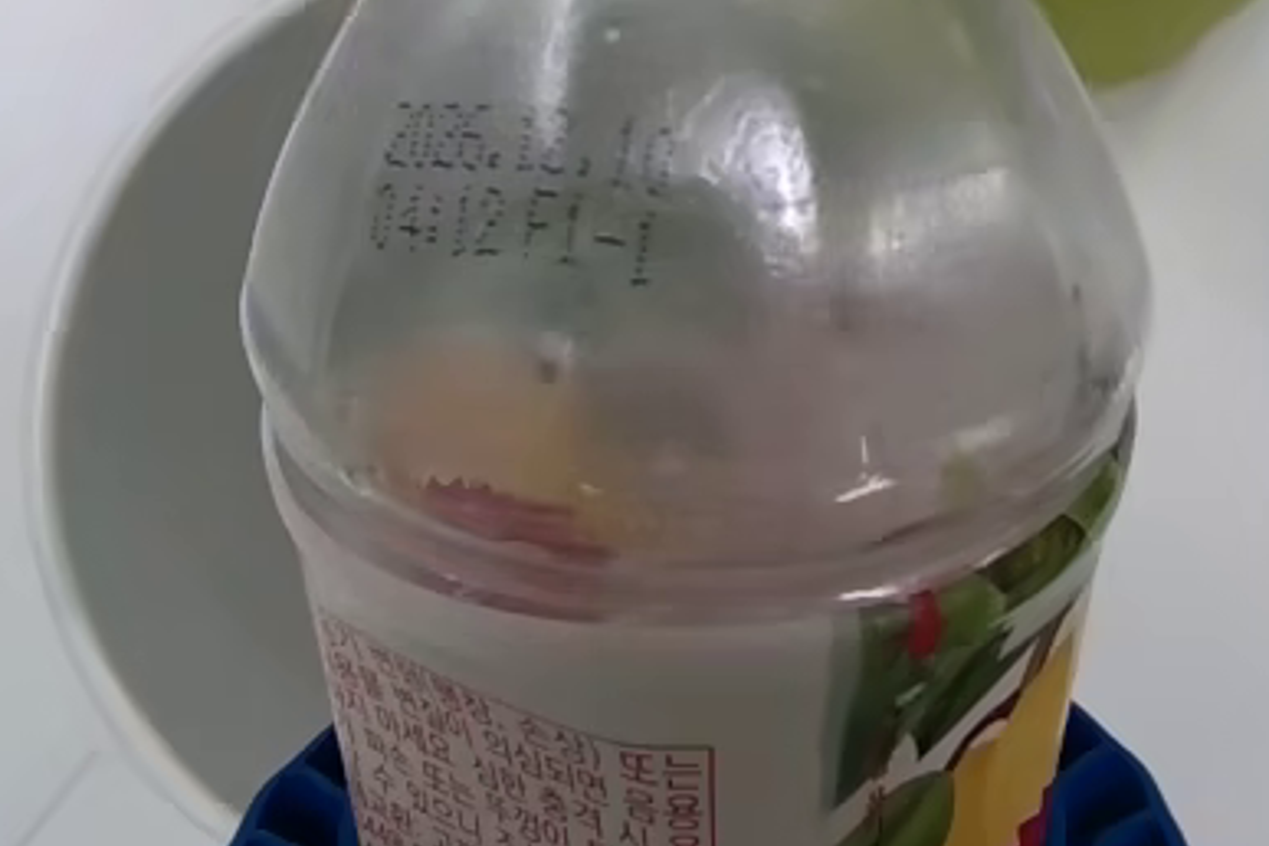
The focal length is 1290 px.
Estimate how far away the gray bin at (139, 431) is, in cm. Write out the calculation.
Actual span ≈ 13.8 cm
Edge pixels: (172, 759), (209, 71)
Apparent span = √((209 - 172)² + (759 - 71)²) = 689 px
Distance = focal length · actual span / apparent span = 1290 · 13.8 / 689 = 25.8 cm
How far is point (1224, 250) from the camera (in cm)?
48.8
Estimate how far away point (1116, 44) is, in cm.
44.5
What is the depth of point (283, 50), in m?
0.276
